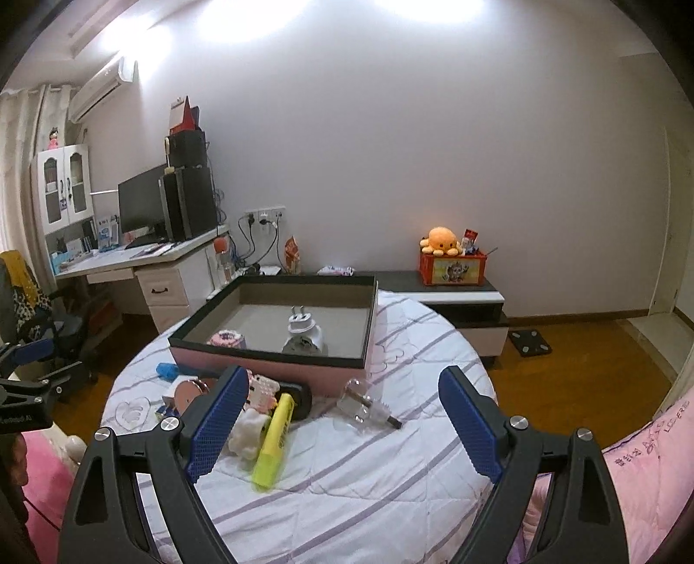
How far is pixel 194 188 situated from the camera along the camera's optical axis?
113.4cm

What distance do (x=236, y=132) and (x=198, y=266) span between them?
30.42 inches

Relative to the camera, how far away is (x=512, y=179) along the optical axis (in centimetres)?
117.4

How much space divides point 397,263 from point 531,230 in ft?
2.888

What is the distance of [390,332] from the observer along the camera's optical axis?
403 mm

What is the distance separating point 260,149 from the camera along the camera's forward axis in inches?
48.96

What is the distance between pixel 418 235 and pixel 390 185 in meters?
0.308

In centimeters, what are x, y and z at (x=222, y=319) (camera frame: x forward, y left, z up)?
(45.5, 21.8, -4.0)

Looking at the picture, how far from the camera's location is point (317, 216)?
4.567 feet

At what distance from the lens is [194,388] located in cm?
23.5

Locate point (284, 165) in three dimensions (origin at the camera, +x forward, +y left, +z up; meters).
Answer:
(1.280, 0.305, 0.703)

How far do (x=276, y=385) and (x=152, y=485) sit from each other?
183 mm

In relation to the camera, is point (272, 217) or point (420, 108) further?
point (272, 217)

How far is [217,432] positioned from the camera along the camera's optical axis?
7.6 centimetres

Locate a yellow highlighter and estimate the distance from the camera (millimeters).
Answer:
[273, 438], 218 millimeters

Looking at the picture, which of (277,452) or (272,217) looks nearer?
(277,452)

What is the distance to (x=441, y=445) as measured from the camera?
217 millimetres

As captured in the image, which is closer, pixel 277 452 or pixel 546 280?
pixel 277 452
